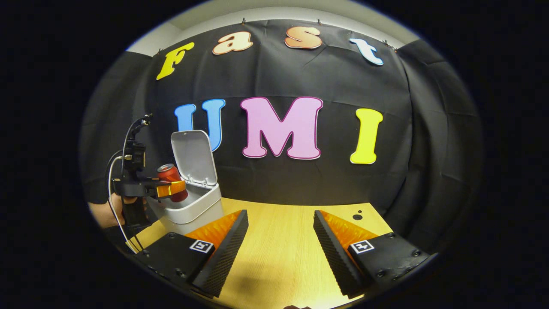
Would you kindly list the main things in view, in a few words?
Bin, red can, grippers, table, colourful letters, black curtain

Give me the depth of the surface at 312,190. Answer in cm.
71.7 centimeters.

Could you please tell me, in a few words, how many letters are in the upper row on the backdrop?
Four letters

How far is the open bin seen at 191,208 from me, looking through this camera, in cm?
27.5 centimeters.

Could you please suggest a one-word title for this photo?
Robotics

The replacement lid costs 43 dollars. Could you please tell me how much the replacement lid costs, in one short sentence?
The replacement lid costs 43 dollars.

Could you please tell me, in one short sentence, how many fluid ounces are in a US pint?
There are 16 US fluid ounces in a US pint.

